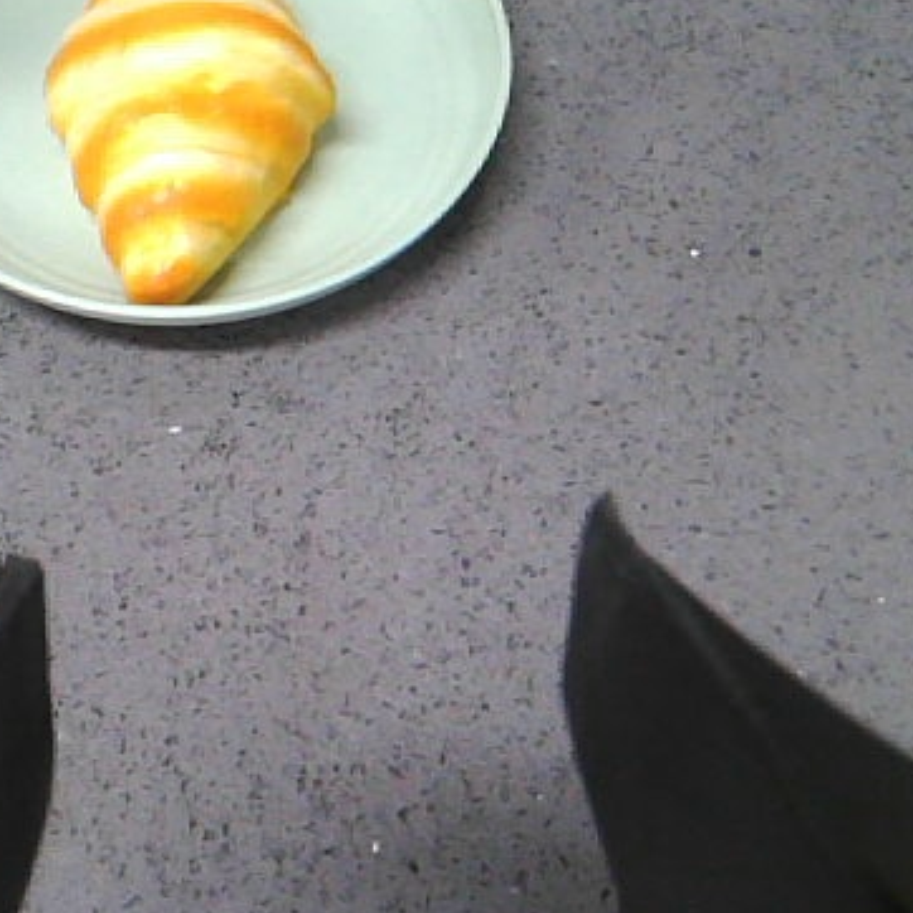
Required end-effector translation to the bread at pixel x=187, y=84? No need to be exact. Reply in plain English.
Should be 29 millimeters left, 9 millimeters up and 236 millimeters forward.
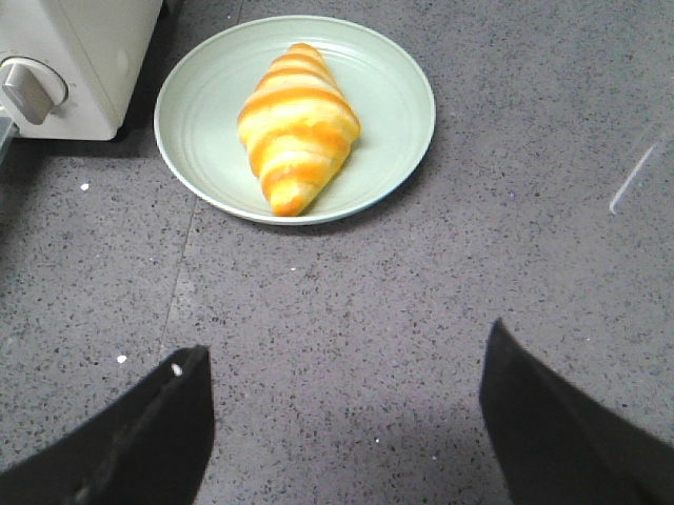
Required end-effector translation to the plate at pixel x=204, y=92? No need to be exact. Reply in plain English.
Should be 103 millimeters left, 38 millimeters up and 310 millimeters forward.
